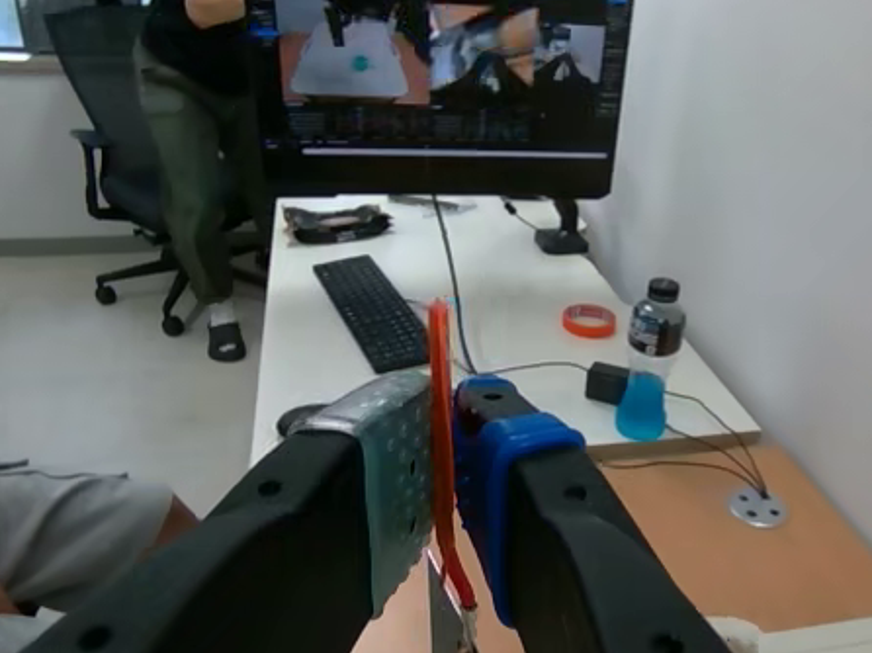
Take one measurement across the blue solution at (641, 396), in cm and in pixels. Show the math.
Actual size ~ 9.3 cm
Edges: (641, 372), (641, 440)
Size in the image = 440 - 372 = 68 px
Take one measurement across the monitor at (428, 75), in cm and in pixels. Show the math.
Actual size ~ 58.4 cm
Edges: (253, 73), (622, 78)
Size in the image = sqrt((622 - 253)**2 + (78 - 73)**2) = 369 px
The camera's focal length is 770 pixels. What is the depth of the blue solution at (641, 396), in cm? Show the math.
Depth = focal length * actual size / size in the image = 770 * 9.3 / 68 = 105.3 cm
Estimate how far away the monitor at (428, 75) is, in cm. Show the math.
Depth = focal length * actual size / size in the image = 770 * 58.4 / 369 = 121.9 cm
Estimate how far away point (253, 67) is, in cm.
116.4
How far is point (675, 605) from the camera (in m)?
0.070
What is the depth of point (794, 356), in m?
1.016
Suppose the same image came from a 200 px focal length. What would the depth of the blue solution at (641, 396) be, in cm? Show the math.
Depth = focal length * actual size / size in the image = 200 * 9.3 / 68 = 27.4 cm
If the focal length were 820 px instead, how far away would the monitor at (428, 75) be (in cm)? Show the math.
Depth = focal length * actual size / size in the image = 820 * 58.4 / 369 = 129.8 cm
